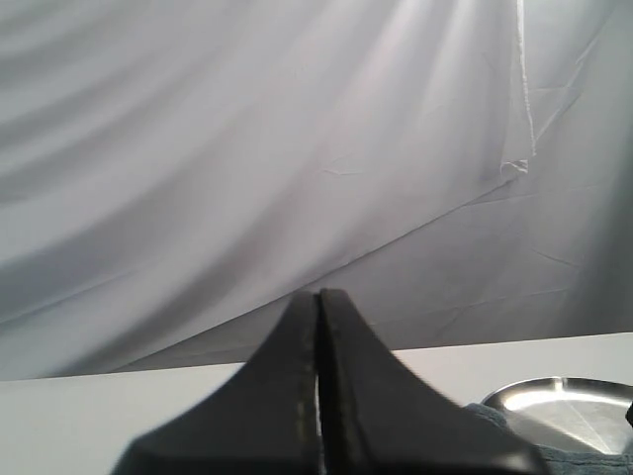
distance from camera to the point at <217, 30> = 62.4 cm
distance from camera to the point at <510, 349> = 50.1 cm
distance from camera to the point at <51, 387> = 48.7 cm
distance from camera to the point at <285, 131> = 66.4 cm
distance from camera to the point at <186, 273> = 70.4 cm
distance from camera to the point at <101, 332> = 70.2 cm
